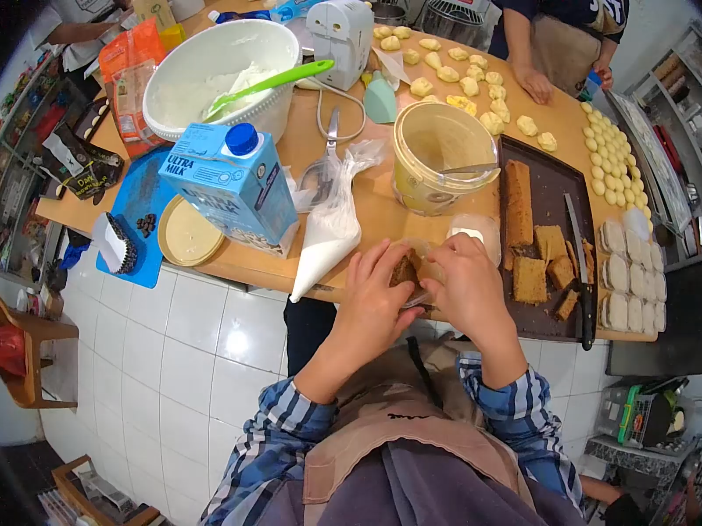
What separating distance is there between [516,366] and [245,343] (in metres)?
1.013

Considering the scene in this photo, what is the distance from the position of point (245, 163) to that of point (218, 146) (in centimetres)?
3.6

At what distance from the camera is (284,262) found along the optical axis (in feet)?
1.201

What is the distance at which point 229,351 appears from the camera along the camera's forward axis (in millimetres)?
993

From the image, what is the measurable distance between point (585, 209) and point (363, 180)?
465mm

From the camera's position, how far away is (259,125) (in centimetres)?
27.0

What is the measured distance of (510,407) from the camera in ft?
0.755

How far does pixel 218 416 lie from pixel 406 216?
113.3 centimetres

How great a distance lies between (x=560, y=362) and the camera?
98.5 centimetres

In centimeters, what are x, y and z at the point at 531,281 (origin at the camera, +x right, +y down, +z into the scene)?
(27.6, 2.8, 34.7)

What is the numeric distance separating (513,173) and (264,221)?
0.383 m

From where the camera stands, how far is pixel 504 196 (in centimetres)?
38.2

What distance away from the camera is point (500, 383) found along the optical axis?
0.239m

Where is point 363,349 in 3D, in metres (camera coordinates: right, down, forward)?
(0.012, 0.091, 0.275)

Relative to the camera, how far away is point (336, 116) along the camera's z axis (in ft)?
1.375

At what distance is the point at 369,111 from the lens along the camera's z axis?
42.5 cm

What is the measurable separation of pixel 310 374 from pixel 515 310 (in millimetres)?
312

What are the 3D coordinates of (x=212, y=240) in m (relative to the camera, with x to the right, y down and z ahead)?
(-0.205, -0.033, 0.361)
